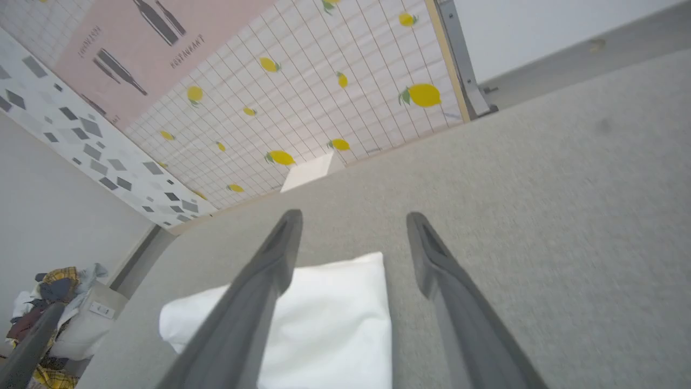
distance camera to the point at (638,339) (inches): 5.4
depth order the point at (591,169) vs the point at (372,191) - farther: point at (372,191)
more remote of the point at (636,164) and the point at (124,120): point at (124,120)
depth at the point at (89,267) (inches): 63.1
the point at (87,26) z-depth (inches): 32.2
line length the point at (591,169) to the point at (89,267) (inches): 91.9
